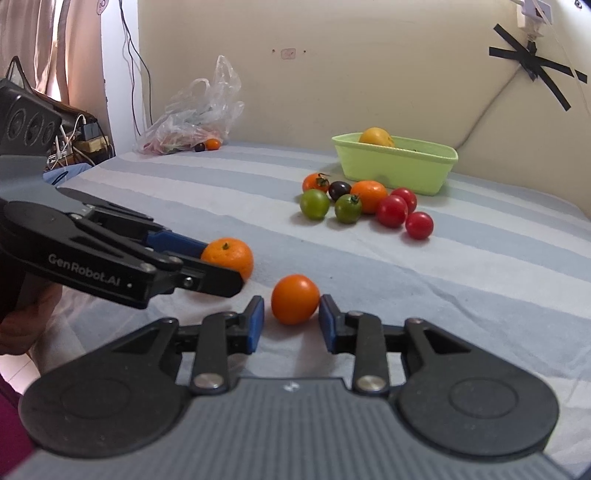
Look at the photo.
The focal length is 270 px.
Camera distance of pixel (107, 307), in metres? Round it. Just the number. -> 0.17
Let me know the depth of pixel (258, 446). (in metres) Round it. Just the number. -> 0.04
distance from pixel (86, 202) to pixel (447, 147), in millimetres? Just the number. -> 480
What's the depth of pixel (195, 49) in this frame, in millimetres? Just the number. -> 594
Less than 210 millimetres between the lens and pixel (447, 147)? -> No
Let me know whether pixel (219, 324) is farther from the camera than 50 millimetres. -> Yes
